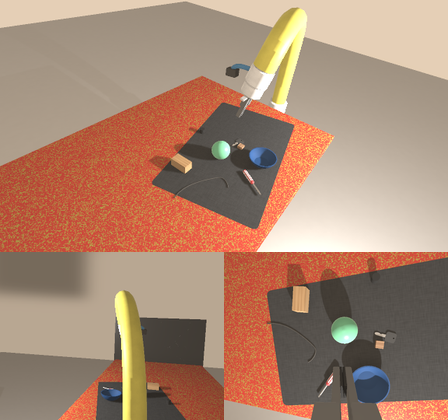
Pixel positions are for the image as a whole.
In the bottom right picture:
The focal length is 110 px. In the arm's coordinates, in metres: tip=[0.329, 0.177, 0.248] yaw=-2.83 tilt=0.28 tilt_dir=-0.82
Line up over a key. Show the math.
Key: pixel (388, 336)
Spot straight below the gripper: (347, 345)
Error right in the image ≈ 0.110 m
Error up in the image ≈ 0.028 m
Image right, in the arm's axes = (cos(yaw), sin(yaw)) = (cos(-2.83), sin(-2.83)) = (-0.952, -0.307)
Image up, in the arm's axes = (-sin(yaw), cos(yaw)) = (0.307, -0.952)
Move = error right * image right + error up * image up = 0.110 * (-0.952, -0.307) + 0.028 * (0.307, -0.952) = (-0.096, -0.060) m
Target = tip + move = (0.329, 0.177) + (-0.096, -0.060) = (0.233, 0.117) m
Length of the move = sqrt((-0.096)^2 + (-0.060)^2) = 0.113 m
Lined up before moving (within 0.02 m)? 0.113 >= 0.02, so no
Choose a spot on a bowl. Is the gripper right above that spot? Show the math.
Bowl: pixel (371, 384)
Spot straight below the gripper: (347, 345)
Error right in the image ≈ 0.069 m
Error up in the image ≈ -0.108 m
Image right, in the arm's axes = (cos(yaw), sin(yaw)) = (cos(-2.83), sin(-2.83)) = (-0.952, -0.307)
Image up, in the arm's axes = (-sin(yaw), cos(yaw)) = (0.307, -0.952)
Move = error right * image right + error up * image up = 0.069 * (-0.952, -0.307) + (-0.108) * (0.307, -0.952) = (-0.099, 0.082) m
Target = tip + move = (0.329, 0.177) + (-0.099, 0.082) = (0.230, 0.259) m
Length of the move = sqrt((-0.099)^2 + 0.082^2) = 0.129 m
Lined up (within 0.02 m)? 0.129 >= 0.02, so no
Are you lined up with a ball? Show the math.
Ball: pixel (344, 330)
Spot straight below the gripper: (347, 345)
Error right in the image ≈ -0.006 m
Error up in the image ≈ 0.045 m
Image right, in the arm's axes = (cos(yaw), sin(yaw)) = (cos(-2.83), sin(-2.83)) = (-0.952, -0.307)
Image up, in the arm's axes = (-sin(yaw), cos(yaw)) = (0.307, -0.952)
Move = error right * image right + error up * image up = -0.006 * (-0.952, -0.307) + 0.045 * (0.307, -0.952) = (0.020, -0.041) m
Target = tip + move = (0.329, 0.177) + (0.020, -0.041) = (0.349, 0.136) m
Length of the move = sqrt(0.020^2 + (-0.041)^2) = 0.046 m
Lined up (within 0.02 m)? 0.046 >= 0.02, so no
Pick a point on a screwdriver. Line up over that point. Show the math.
Screwdriver: pixel (327, 383)
Spot straight below the gripper: (347, 345)
Error right in the image ≈ -0.054 m
Error up in the image ≈ -0.110 m
Image right, in the arm's axes = (cos(yaw), sin(yaw)) = (cos(-2.83), sin(-2.83)) = (-0.952, -0.307)
Image up, in the arm's axes = (-sin(yaw), cos(yaw)) = (0.307, -0.952)
Move = error right * image right + error up * image up = -0.054 * (-0.952, -0.307) + (-0.110) * (0.307, -0.952) = (0.018, 0.121) m
Target = tip + move = (0.329, 0.177) + (0.018, 0.121) = (0.347, 0.298) m
Length of the move = sqrt(0.018^2 + 0.121^2) = 0.122 m
Lined up before moving (within 0.02 m)? 0.122 >= 0.02, so no
